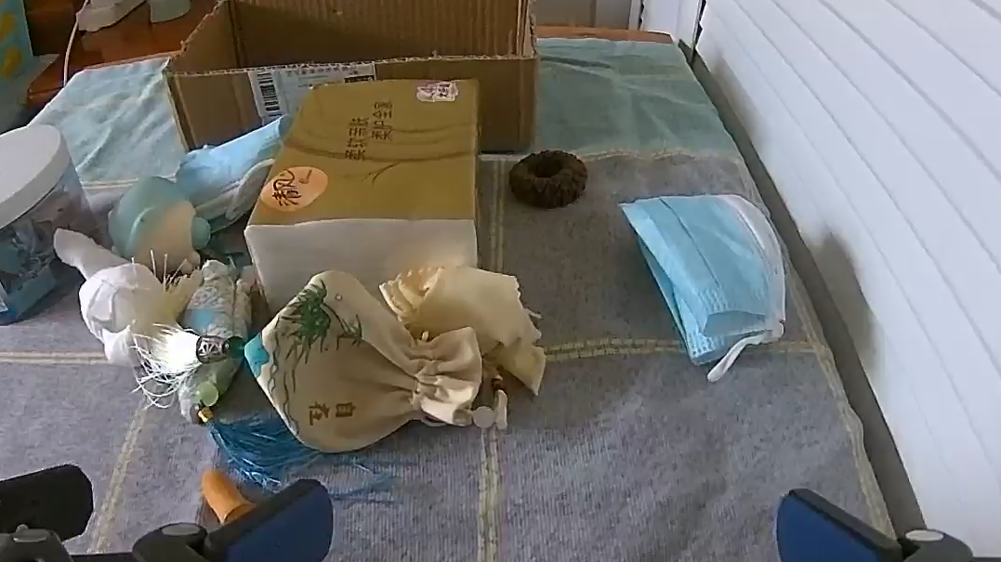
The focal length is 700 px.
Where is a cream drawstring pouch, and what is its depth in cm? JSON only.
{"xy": [335, 361], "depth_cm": 24.5}
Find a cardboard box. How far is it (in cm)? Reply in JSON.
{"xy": [372, 189], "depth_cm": 27.4}
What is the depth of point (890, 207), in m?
0.28
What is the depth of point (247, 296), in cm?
28.5
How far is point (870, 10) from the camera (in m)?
0.28
